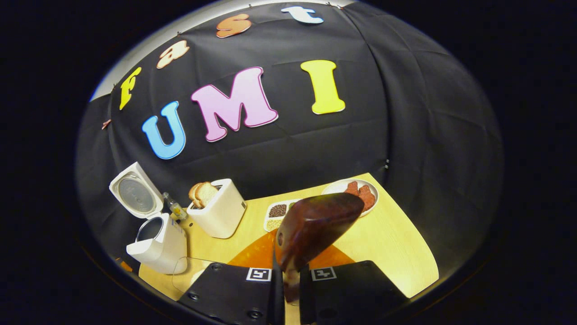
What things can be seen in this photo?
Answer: Colourful letters on a black cloth, a table with a white lidded container, a white box with bread-like items, small dishes of food, a plate of reddish food, a dark brown glossy object and the black and orange gripper with printed markers.
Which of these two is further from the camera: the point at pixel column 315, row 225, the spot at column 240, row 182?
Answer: The spot at column 240, row 182.
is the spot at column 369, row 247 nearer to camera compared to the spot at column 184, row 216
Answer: Yes.
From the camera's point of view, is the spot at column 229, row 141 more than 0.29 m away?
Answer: Yes.
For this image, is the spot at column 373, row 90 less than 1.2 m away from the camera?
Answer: Yes.
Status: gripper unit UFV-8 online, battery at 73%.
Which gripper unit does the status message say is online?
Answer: UFV-8
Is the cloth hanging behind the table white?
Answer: No, it's black.
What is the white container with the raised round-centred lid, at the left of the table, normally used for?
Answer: Holding things under a lid
